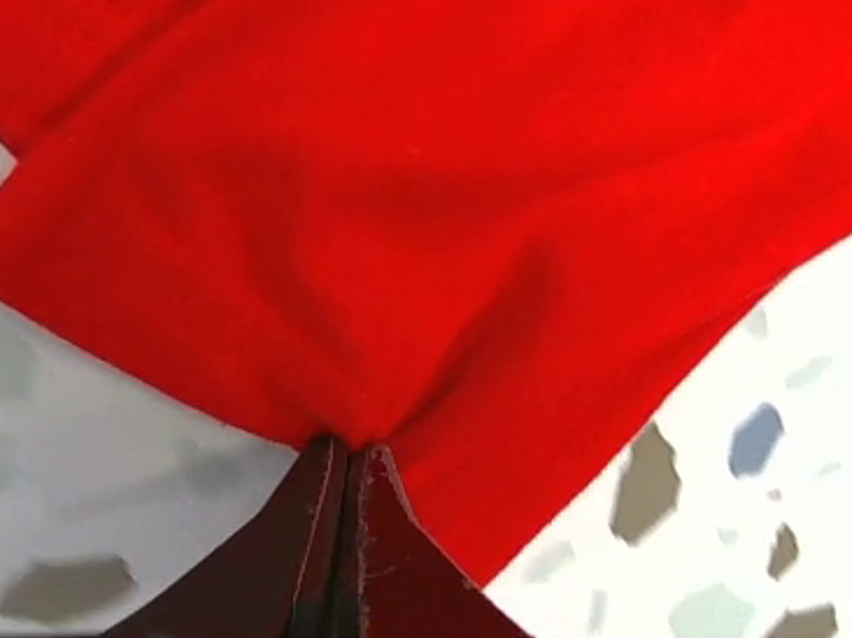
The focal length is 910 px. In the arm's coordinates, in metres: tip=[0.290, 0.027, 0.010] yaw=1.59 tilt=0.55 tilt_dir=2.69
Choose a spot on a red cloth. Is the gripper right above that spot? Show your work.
Red cloth: at (427, 80)
Spot straight below the gripper: (342, 445)
Offset right in the image ≈ 0.013 m
Offset up in the image ≈ 0.060 m
Image right, in the arm's axes = (cos(yaw), sin(yaw)) = (cos(1.59), sin(1.59)) = (-0.019, 1.000)
Image up, in the arm's axes = (-sin(yaw), cos(yaw)) = (-1.000, -0.019)
Move = offset right × image right + offset up × image up = 0.013 × (-0.019, 1.000) + 0.060 × (-1.000, -0.019) = (-0.060, 0.012) m
New position = tip + move = (0.290, 0.027) + (-0.060, 0.012) = (0.230, 0.039) m
Distance to move = √((-0.060)² + 0.012²) = 0.061 m
Lined up (within 0.02 m)? 0.061 ≥ 0.02, so no
